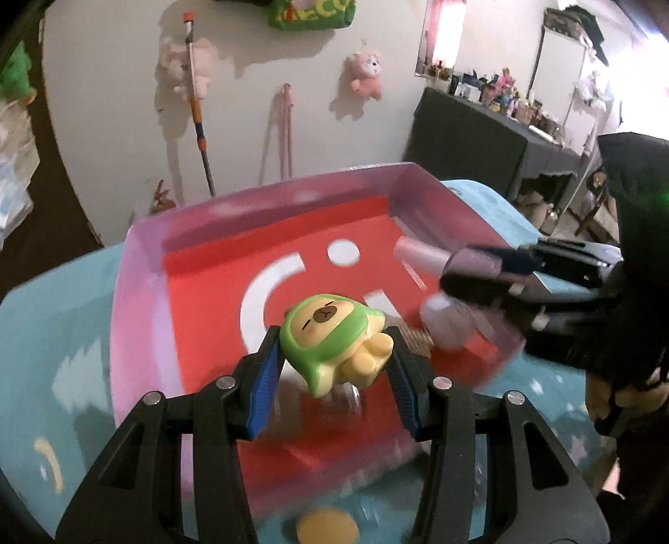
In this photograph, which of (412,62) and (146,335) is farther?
(412,62)

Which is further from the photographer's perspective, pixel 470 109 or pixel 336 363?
pixel 470 109

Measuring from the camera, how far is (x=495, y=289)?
0.381 feet

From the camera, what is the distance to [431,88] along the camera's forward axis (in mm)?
1082

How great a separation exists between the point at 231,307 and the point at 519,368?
0.278 meters

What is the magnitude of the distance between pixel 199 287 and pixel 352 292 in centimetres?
14.4

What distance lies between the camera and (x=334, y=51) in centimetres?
83.0

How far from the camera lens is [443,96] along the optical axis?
1.026m

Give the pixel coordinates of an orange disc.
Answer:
(328, 525)

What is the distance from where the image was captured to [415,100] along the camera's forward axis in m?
1.169

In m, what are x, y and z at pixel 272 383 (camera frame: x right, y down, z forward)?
(-0.023, 0.045, 0.091)

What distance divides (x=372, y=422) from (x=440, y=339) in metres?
0.084

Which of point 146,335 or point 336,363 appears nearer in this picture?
point 336,363

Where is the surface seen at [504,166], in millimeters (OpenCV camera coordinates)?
(743, -436, 875)

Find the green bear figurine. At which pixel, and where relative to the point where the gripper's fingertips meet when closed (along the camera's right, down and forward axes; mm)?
(330,339), offset (0, -8, -38)

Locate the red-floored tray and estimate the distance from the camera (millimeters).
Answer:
(138, 293), 165 millimeters

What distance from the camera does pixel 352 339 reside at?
0.298 ft

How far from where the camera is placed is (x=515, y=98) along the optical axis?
1127 mm

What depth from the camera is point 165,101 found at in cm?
69.7

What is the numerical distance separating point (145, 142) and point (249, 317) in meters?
1.065
